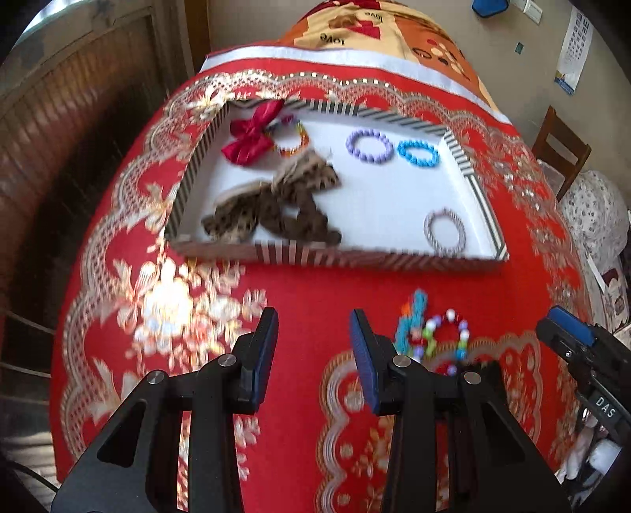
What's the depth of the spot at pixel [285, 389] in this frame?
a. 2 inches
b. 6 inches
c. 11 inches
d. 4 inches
b. 6 inches
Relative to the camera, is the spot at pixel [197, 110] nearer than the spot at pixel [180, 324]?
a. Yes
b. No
b. No
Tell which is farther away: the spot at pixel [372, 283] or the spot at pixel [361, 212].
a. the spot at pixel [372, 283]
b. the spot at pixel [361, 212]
b. the spot at pixel [361, 212]
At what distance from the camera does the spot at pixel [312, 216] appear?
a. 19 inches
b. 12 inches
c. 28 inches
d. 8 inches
d. 8 inches
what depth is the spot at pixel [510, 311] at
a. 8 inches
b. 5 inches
a. 8 inches
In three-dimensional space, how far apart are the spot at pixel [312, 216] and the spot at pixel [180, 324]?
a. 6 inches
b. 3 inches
a. 6 inches
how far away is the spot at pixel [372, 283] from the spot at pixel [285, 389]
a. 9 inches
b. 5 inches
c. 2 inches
b. 5 inches
